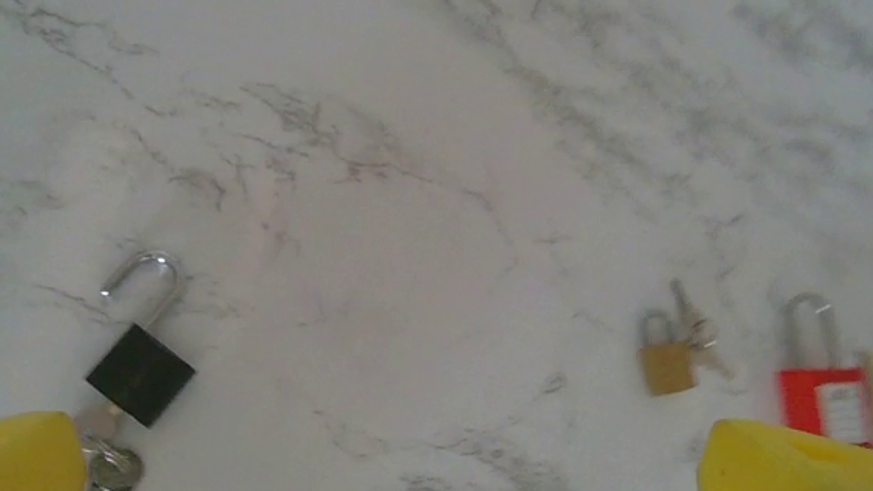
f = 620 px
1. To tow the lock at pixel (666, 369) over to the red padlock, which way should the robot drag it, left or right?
right
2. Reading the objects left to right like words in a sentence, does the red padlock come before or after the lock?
after
